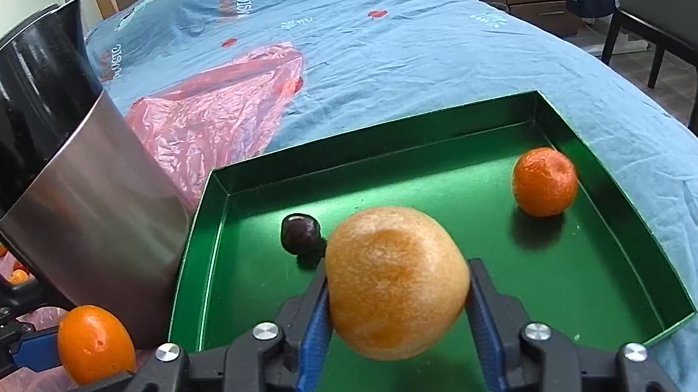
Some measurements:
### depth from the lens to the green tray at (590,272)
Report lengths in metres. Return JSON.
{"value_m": 0.182}

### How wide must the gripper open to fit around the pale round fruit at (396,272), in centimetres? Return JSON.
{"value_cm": 4.2}

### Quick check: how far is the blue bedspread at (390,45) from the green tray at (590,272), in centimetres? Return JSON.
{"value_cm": 41.0}

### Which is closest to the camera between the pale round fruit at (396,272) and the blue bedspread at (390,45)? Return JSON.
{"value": "pale round fruit"}

